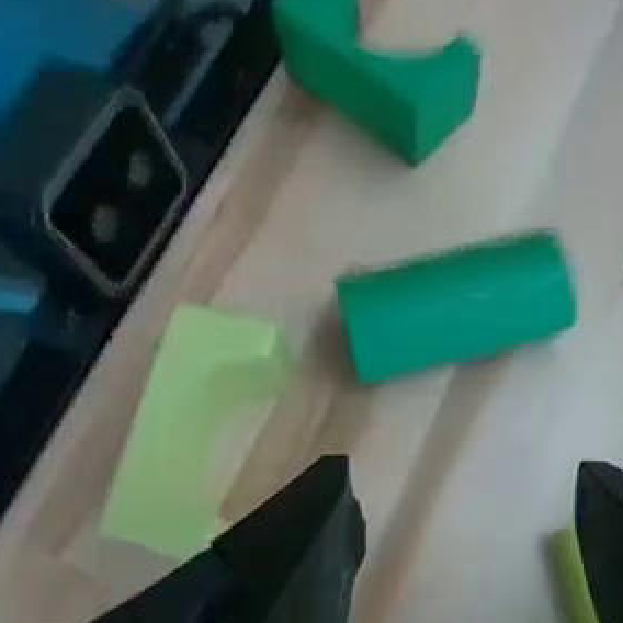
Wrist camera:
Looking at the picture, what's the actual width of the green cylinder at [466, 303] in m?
0.029 m

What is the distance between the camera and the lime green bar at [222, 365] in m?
0.177 m

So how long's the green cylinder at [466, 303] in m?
0.060 m

